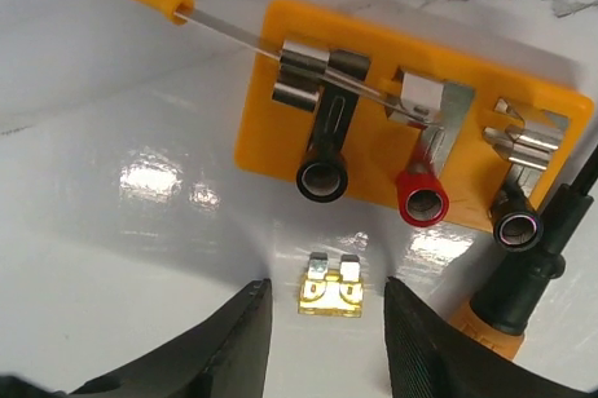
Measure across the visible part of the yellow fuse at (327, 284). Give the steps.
Actual span ≈ 1.8 cm
Edge pixels: (302, 283), (362, 286)
Span in the image = √((362 − 302)² + (286 − 283)²) = 60 px
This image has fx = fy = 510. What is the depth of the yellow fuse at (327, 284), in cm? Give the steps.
Distance from the camera = focal length × actual span ÷ span in the image = 510 × 1.8 ÷ 60 = 15.3 cm
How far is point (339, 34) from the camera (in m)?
0.10
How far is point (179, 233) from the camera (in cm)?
14.0
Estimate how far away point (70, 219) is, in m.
0.14
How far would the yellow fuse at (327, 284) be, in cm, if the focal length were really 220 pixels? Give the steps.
Distance from the camera = focal length × actual span ÷ span in the image = 220 × 1.8 ÷ 60 = 6.6 cm
